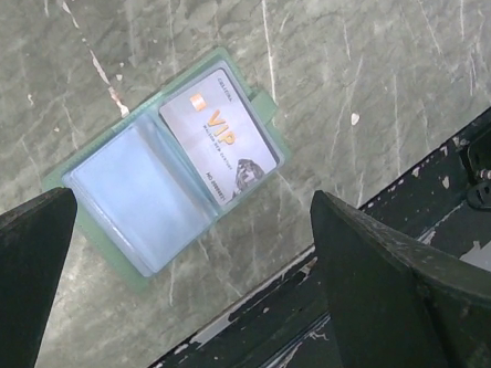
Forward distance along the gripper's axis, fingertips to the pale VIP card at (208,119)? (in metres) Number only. 0.131
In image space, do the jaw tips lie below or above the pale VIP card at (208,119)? below
